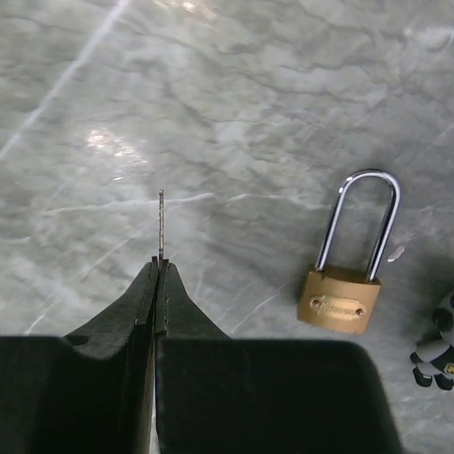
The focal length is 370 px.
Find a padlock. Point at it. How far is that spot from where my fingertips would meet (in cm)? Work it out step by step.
Where the fingertips would meet: pixel (160, 271), depth: about 14.9 cm
Padlock: pixel (340, 297), depth: about 16.0 cm
Ahead = object depth - fingertip depth = 16.0 - 14.9 = 1.1 cm
Right of the fingertips: about 7.7 cm
Down from the fingertips: about 1.3 cm
Total distance = sqrt(ahead^2 + right^2 + down^2) = sqrt(1.1^2 + 7.7^2 + 1.3^2) = 7.9 cm
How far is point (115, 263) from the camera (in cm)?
19.7
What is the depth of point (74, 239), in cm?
19.8
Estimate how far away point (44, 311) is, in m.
0.22
